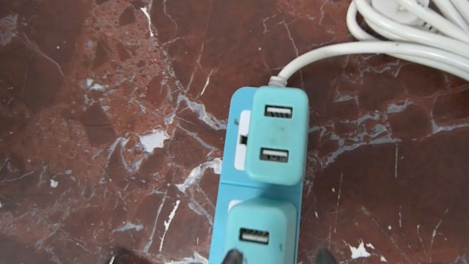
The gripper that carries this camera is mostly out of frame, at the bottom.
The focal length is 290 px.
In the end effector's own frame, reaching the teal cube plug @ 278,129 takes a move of 0cm to the right, 2cm up and 5cm forward.
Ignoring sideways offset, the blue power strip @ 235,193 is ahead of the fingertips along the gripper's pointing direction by 7cm.
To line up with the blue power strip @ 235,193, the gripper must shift left.
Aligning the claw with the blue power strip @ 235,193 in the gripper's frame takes 2cm to the left and 3cm down.
